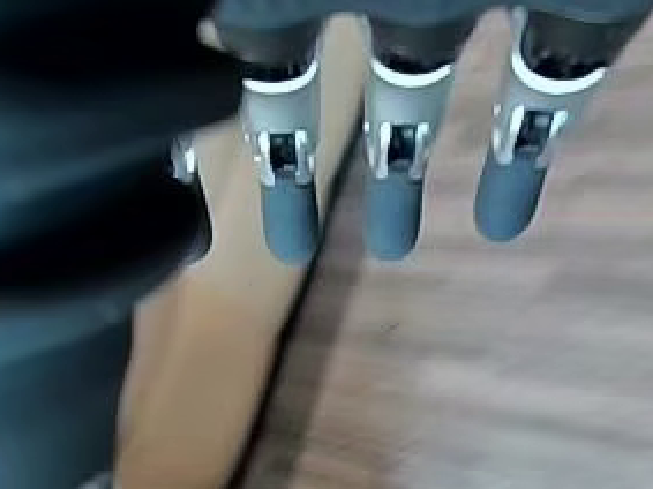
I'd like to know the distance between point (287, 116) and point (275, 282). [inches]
25.7 in.
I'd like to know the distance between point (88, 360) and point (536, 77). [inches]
4.3 in.
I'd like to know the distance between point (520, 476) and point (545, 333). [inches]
5.3 in.
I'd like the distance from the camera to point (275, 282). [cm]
79.1 cm.
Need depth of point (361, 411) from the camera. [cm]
73.7 cm.
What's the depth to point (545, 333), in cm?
68.9 cm.
